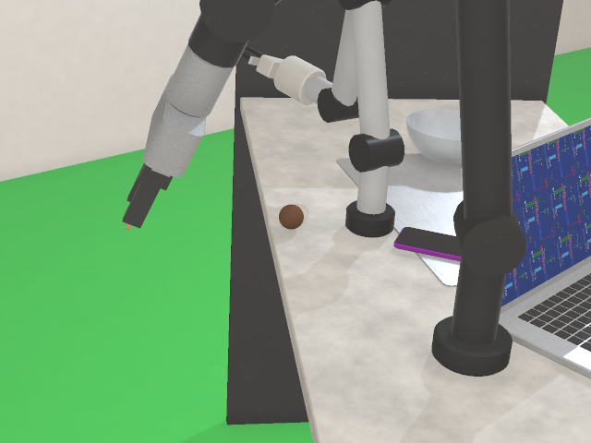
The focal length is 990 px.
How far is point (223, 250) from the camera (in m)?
3.414
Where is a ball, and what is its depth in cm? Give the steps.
Position in the image: (291, 216)
Endpoints: (282, 208), (299, 225)
Size in the image = sqrt((299 - 282)**2 + (225 - 208)**2) = 24 px
Actual size ~ 3.8 cm
Depth = focal length * actual size / size in the image = 990 * 3.8 / 24 = 156.8 cm
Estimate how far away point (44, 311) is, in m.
2.990
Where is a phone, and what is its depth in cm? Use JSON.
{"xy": [428, 243], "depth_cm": 153.0}
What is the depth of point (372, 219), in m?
1.546
